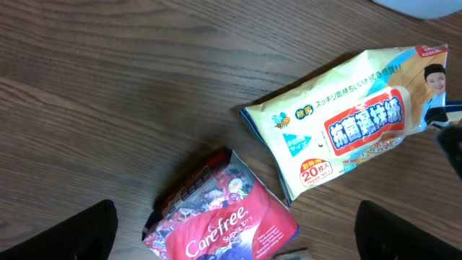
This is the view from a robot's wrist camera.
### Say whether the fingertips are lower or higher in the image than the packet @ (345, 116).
lower

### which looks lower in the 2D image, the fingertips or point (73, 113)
the fingertips

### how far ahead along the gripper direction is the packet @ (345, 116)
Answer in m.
about 0.154 meters

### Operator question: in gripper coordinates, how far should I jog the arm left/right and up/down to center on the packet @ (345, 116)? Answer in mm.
119 millimeters to the right, then 22 millimeters down

